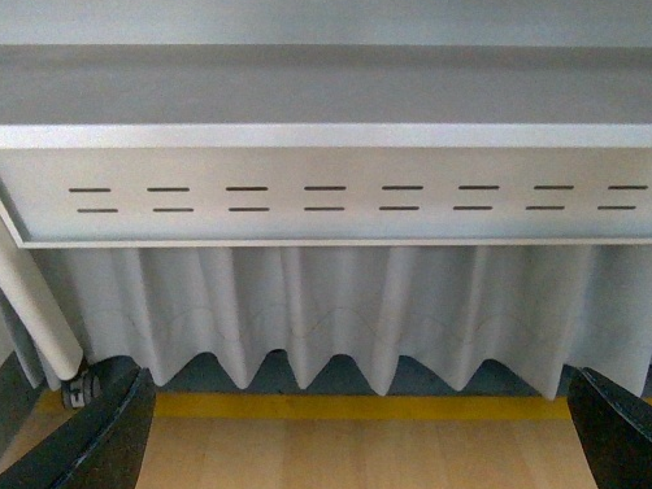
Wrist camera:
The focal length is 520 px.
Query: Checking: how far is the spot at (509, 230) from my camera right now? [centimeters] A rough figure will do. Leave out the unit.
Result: 67
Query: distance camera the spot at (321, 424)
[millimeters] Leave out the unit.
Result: 817
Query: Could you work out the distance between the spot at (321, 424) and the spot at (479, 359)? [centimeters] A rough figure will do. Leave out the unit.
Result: 28
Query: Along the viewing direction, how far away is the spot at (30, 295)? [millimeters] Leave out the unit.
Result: 636
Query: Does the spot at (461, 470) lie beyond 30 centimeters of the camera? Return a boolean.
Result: true
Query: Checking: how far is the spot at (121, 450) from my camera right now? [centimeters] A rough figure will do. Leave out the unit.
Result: 8
